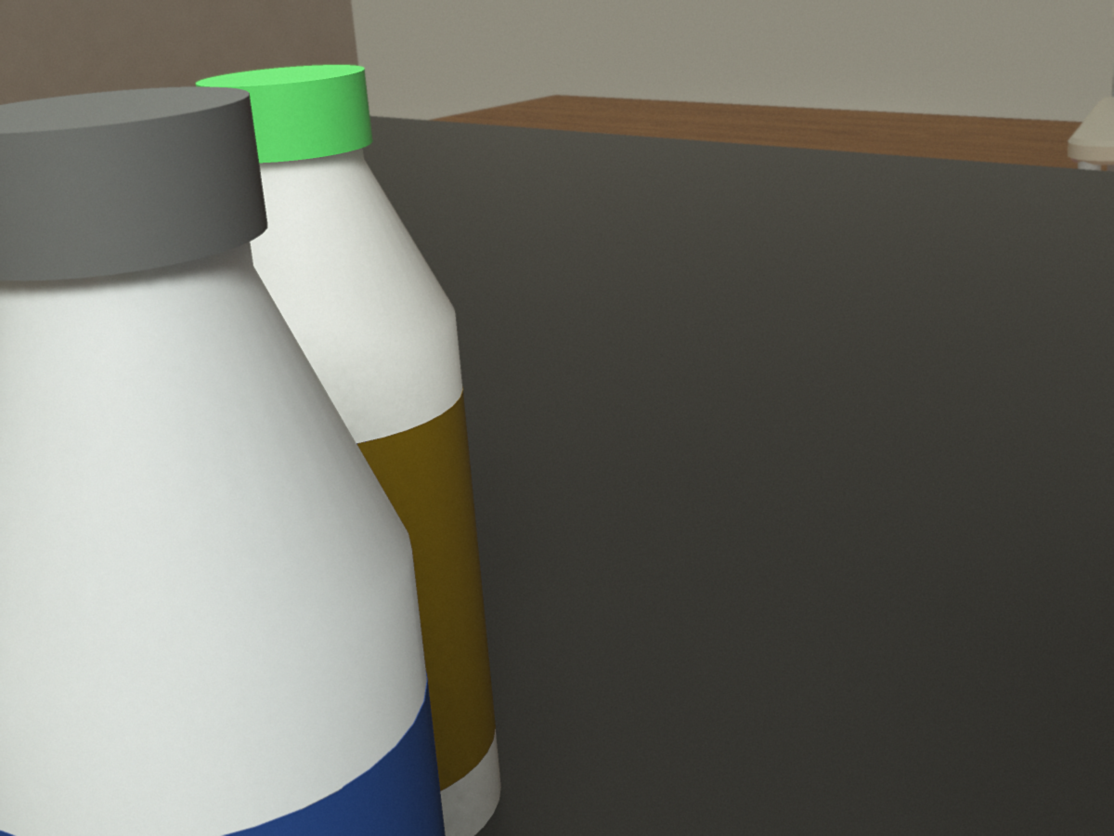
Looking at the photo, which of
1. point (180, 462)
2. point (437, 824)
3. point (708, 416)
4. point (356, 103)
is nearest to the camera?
point (180, 462)

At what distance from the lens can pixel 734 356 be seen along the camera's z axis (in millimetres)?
577

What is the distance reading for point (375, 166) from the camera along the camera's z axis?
3.575ft

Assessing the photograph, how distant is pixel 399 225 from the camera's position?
0.851 ft

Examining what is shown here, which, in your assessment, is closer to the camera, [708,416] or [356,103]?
[356,103]

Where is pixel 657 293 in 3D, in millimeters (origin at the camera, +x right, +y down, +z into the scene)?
(49, -61, 679)

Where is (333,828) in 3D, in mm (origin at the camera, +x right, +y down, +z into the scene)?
(-22, 41, 140)

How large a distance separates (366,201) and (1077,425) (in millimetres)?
314

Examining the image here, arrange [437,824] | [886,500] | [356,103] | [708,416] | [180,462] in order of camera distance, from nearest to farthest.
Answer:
[180,462] < [437,824] < [356,103] < [886,500] < [708,416]

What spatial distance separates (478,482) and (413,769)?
0.318 meters

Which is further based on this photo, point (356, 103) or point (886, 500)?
point (886, 500)

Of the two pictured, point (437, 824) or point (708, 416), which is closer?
point (437, 824)

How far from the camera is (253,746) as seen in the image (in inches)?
5.19

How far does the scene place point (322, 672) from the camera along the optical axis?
13.5cm

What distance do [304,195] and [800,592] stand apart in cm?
19.4

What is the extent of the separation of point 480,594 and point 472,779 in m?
0.038

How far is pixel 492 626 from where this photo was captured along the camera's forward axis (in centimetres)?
37.2

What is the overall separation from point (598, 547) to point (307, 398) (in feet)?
0.914

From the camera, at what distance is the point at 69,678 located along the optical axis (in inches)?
5.00

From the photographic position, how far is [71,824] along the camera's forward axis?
0.132m

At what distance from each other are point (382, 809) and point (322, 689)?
1.8 cm

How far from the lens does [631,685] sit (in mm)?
339

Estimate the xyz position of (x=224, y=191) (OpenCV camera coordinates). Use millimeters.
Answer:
(-31, -21, 130)
